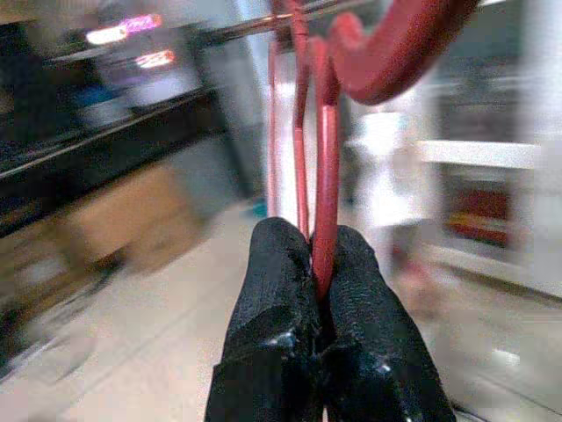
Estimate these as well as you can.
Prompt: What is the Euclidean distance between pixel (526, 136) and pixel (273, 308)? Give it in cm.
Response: 101.4

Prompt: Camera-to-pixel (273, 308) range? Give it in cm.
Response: 6.2

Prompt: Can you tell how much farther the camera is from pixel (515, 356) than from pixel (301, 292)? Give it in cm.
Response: 82.5

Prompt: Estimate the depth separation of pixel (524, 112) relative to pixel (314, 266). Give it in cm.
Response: 78.0

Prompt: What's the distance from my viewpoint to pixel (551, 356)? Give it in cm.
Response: 87.5

